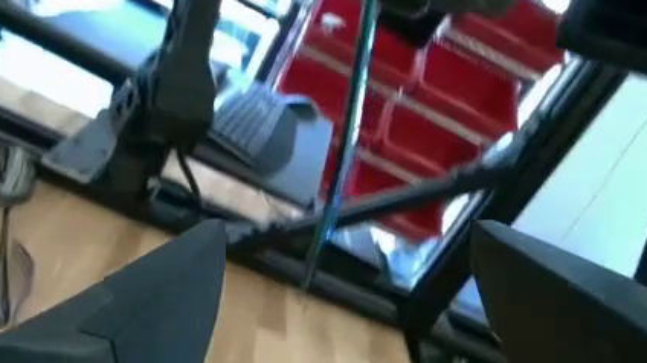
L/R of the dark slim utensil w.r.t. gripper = left
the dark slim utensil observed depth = 462 mm
